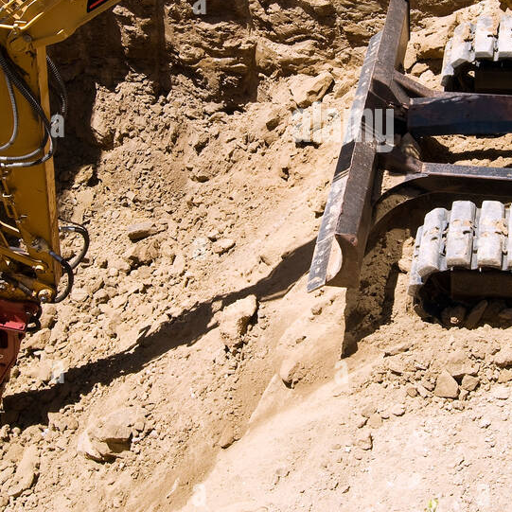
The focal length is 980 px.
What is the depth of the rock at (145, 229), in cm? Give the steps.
Opposite edges: (127, 234), (168, 224)
Real size ≈ 31.1 cm
Apparent size = √((168 - 127)² + (234 - 224)²) = 42 px
Distance = focal length · real size / apparent size = 980 · 31.1 / 42 = 725.7 cm
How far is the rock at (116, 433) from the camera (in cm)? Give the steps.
Opposite edges: (90, 431), (135, 431)
Real size ≈ 26.3 cm
Apparent size = 135 - 90 = 45 px
Distance = focal length · real size / apparent size = 980 · 26.3 / 45 = 572.8 cm
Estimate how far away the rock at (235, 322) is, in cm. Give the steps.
Opposite edges: (253, 294), (225, 346)
Real size ≈ 35.9 cm
Apparent size = √((253 - 225)² + (346 - 294)²) = 59 px
Distance = focal length · real size / apparent size = 980 · 35.9 / 59 = 596.3 cm
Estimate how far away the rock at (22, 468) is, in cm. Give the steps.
Opposite edges: (33, 445), (13, 496)
Real size ≈ 32.2 cm
Apparent size = √((33 - 13)² + (496 - 445)²) = 55 px
Distance = focal length · real size / apparent size = 980 · 32.2 / 55 = 573.7 cm
